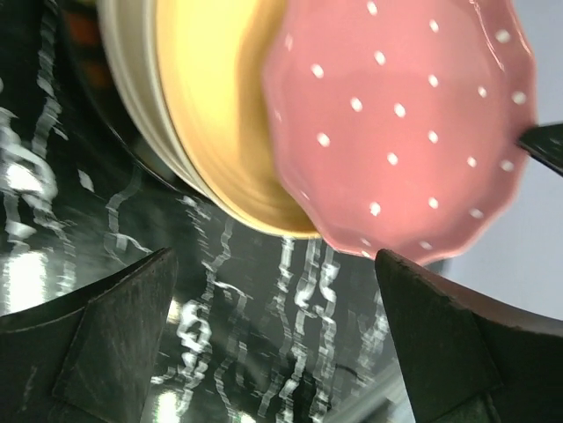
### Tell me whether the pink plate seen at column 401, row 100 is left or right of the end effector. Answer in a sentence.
To line up with the pink plate seen at column 401, row 100, the gripper must shift right.

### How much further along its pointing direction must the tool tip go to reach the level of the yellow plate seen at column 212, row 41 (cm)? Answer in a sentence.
Along where the gripper points, the separation between its tips and the yellow plate seen at column 212, row 41 is 8.4 centimetres.

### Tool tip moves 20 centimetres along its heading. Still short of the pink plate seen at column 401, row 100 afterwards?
No

